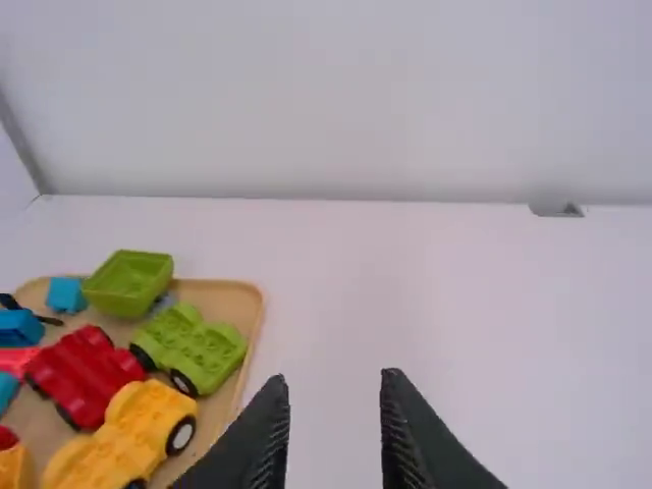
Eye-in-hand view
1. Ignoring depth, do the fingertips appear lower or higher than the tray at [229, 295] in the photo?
Lower.
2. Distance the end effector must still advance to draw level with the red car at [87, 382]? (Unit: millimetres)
160 mm.
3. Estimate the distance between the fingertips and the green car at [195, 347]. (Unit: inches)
10.8 in.
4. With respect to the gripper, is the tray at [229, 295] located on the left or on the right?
Left.
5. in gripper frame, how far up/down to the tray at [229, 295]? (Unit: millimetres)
Down: 155 mm.
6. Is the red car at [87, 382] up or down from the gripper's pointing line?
Down.
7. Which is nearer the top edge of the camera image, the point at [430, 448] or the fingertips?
The fingertips.
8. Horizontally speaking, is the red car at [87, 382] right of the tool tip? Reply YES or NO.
NO.
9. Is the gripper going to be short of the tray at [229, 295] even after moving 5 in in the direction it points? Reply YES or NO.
YES.
